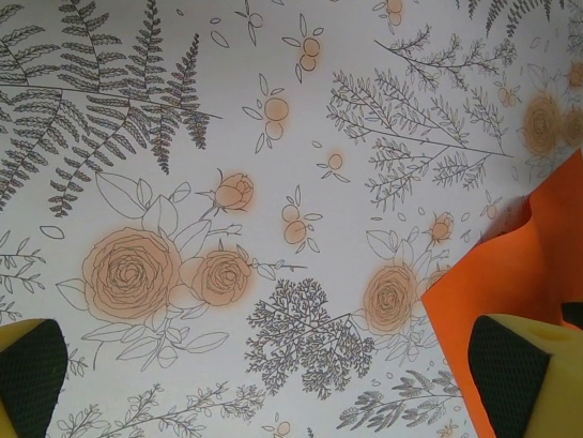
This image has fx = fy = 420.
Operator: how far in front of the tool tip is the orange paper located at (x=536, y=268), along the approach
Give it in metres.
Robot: Roughly 0.169 m ahead of the tips.
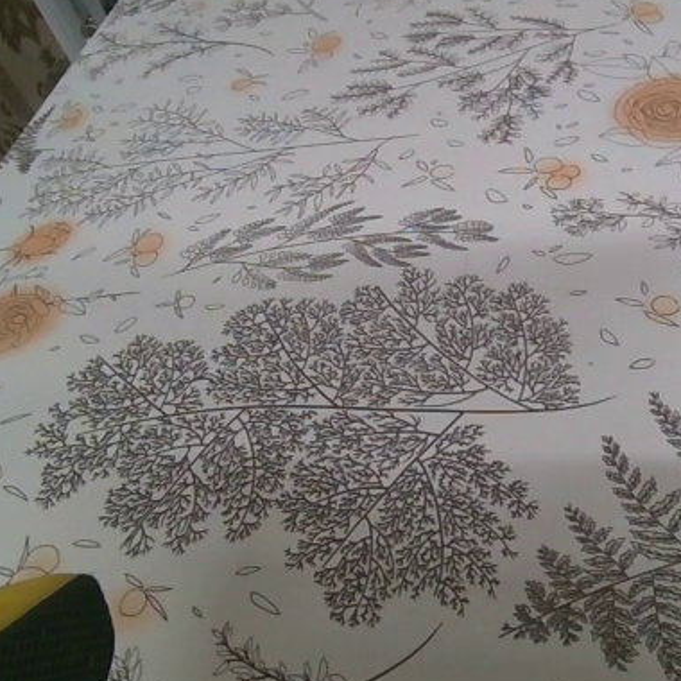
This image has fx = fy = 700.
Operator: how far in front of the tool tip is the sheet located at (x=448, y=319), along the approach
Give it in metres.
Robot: Roughly 0.120 m ahead of the tips.
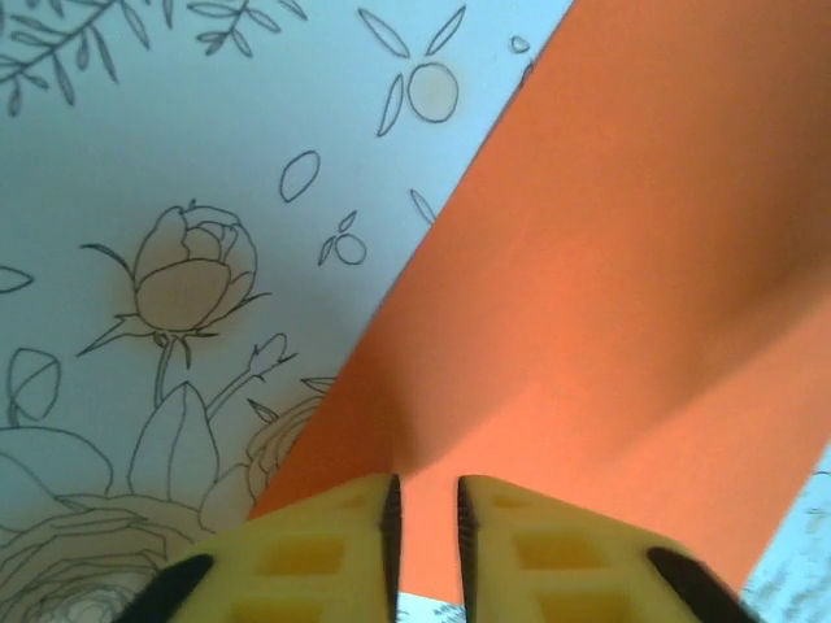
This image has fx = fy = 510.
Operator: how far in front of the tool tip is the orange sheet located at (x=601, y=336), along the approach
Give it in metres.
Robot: Roughly 0.032 m ahead of the tips.
